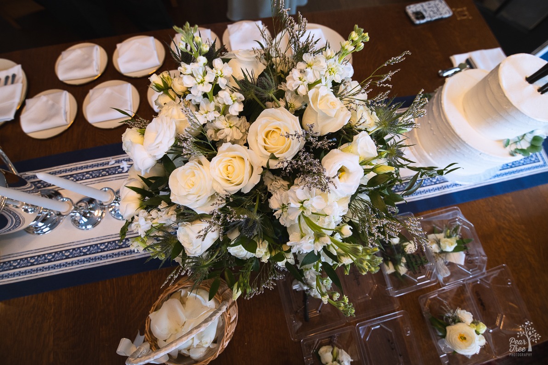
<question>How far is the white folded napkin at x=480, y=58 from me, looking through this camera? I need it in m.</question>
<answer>1.070m</answer>
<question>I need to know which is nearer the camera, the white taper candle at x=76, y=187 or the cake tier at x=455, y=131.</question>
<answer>the white taper candle</answer>
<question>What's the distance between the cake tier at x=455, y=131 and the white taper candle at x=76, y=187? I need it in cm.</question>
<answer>83.9cm</answer>
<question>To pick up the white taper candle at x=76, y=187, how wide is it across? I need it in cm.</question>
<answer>2.1cm</answer>
